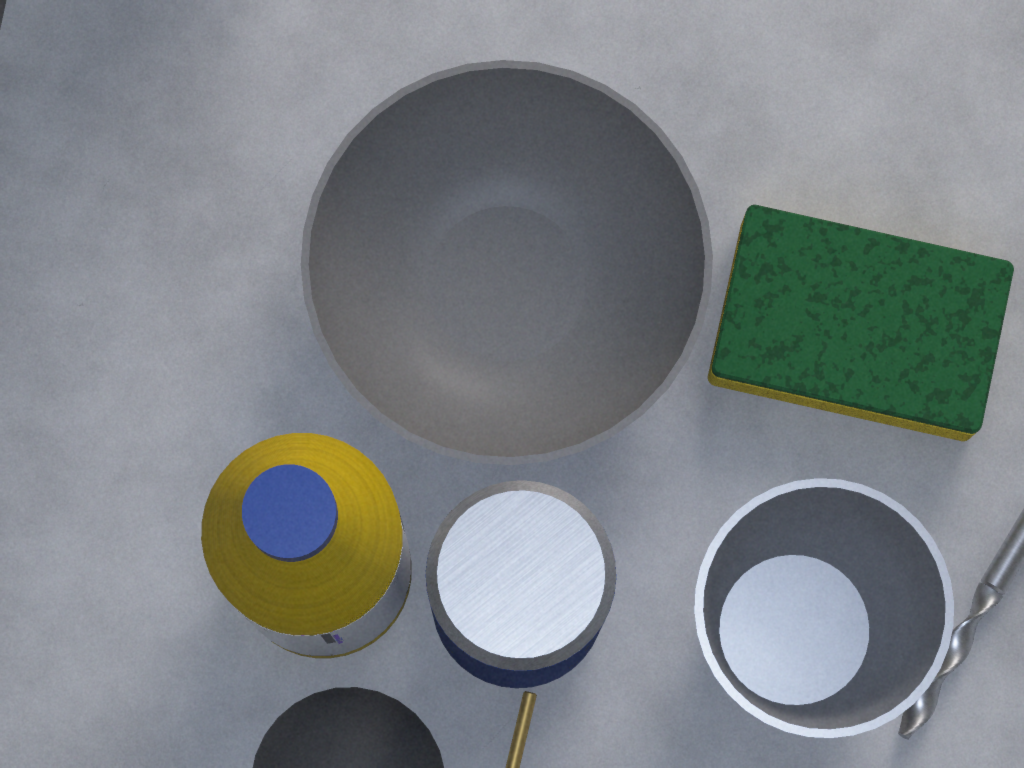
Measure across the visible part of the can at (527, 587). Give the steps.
Actual span ≈ 6.6 cm
Endpoints: (432, 540), (602, 625)
Span in pixels = √((602 - 432)² + (625 - 540)²) = 190 px
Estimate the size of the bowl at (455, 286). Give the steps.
Actual span ≈ 15.3 cm
Endpoints: (323, 353), (689, 170)
Span in pixels = √((689 - 323)² + (353 - 170)²) = 409 px
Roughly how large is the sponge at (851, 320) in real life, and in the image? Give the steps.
Actual span ≈ 10.5 cm
Endpoints: (726, 293), (996, 353)
Span in pixels = √((996 - 726)² + (353 - 293)²) = 277 px
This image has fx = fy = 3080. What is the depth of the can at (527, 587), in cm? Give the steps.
Distance from the camera = focal length · actual span / span in pixels = 3080 · 6.6 / 190 = 107.0 cm
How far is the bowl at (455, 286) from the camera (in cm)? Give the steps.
Distance from the camera = focal length · actual span / span in pixels = 3080 · 15.3 / 409 = 115.2 cm
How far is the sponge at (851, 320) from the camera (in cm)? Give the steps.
Distance from the camera = focal length · actual span / span in pixels = 3080 · 10.5 / 277 = 116.8 cm
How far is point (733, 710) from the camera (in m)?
1.176
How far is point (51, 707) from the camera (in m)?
1.174
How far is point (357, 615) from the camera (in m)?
1.042
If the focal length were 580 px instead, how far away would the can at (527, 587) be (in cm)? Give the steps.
Distance from the camera = focal length · actual span / span in pixels = 580 · 6.6 / 190 = 20.1 cm
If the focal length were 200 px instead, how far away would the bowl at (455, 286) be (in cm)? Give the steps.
Distance from the camera = focal length · actual span / span in pixels = 200 · 15.3 / 409 = 7.5 cm
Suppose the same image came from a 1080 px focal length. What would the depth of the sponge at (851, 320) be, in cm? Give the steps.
Distance from the camera = focal length · actual span / span in pixels = 1080 · 10.5 / 277 = 40.9 cm
